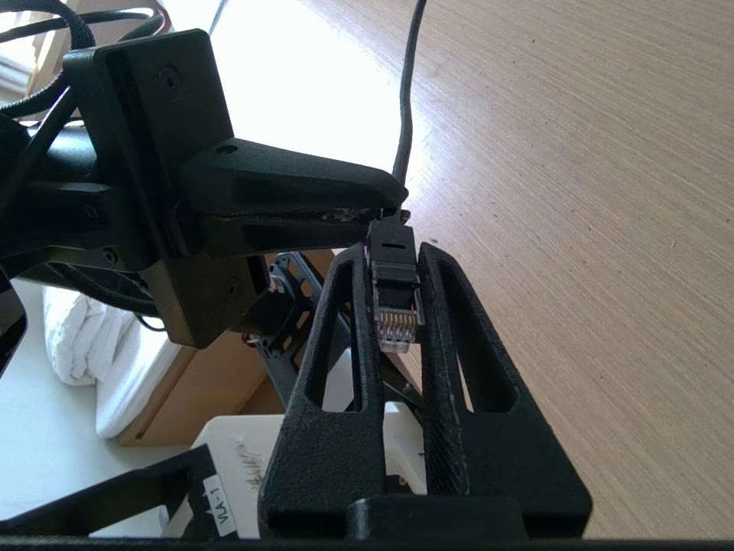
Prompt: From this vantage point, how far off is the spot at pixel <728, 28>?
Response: 33.0 centimeters

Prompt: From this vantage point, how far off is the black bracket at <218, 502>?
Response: 33.8 centimeters

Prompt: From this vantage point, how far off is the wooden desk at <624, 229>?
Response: 35.5 centimeters

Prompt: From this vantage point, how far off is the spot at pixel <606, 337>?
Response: 34.9 centimeters

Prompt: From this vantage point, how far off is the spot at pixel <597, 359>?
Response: 35.0 centimeters

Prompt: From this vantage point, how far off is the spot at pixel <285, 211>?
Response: 15.7 centimeters

